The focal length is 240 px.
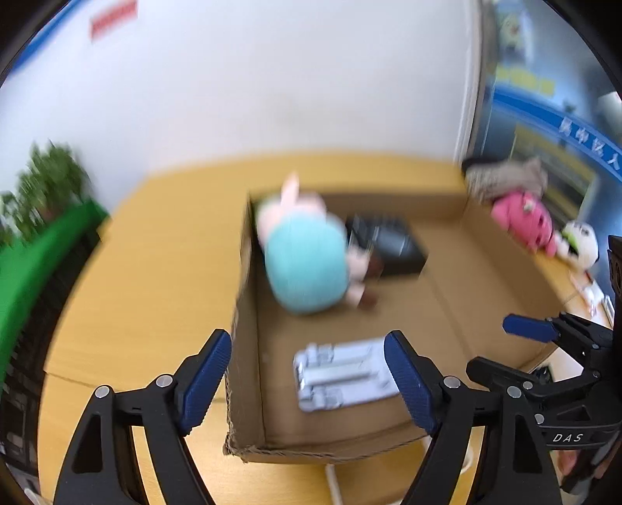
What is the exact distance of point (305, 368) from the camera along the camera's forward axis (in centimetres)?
21.1

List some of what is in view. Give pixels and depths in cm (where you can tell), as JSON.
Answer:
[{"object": "pink plush", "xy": [523, 220]}, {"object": "white plush", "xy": [581, 245]}, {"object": "black box", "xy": [393, 249], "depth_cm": 31.2}, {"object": "open cardboard box", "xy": [459, 295], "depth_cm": 30.7}, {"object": "white folding phone stand", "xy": [344, 373], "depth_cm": 20.8}]

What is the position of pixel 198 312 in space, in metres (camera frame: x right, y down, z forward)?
(-0.147, 0.060, 0.295)

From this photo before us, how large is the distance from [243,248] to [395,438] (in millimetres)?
242

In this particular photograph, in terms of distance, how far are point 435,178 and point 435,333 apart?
24.03 inches

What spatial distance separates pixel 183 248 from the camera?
0.393 m

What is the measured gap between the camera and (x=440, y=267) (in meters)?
0.352

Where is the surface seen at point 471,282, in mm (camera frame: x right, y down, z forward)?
(270, 24, 327)

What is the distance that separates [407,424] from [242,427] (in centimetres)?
15.9

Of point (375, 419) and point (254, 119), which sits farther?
point (254, 119)

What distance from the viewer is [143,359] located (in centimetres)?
23.5

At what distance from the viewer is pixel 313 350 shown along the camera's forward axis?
229 mm

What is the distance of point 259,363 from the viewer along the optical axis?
9.42 inches

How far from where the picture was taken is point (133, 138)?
2.007ft

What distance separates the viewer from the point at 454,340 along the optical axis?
25.4 cm

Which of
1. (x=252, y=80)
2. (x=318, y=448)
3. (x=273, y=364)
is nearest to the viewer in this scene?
(x=318, y=448)

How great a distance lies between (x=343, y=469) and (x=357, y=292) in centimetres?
19.3
